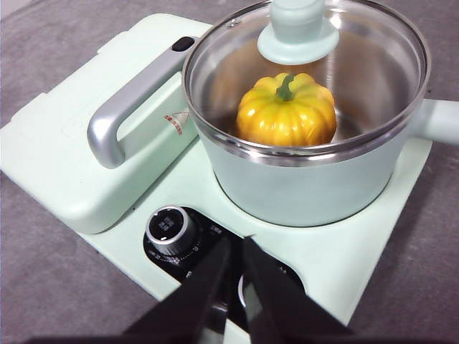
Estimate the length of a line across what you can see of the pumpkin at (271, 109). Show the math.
True span ≈ 7.5 cm
Edges: (237, 109), (334, 109)
Span in pixels = 334 − 237 = 97 px
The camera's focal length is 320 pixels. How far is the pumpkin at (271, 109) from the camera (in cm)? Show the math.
Distance = focal length × true span ÷ span in pixels = 320 × 7.5 ÷ 97 = 24.7 cm
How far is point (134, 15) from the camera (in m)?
0.596
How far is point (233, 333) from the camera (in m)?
0.207
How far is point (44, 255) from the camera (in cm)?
32.9
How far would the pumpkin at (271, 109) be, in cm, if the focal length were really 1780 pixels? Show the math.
Distance = focal length × true span ÷ span in pixels = 1780 × 7.5 ÷ 97 = 137.6 cm
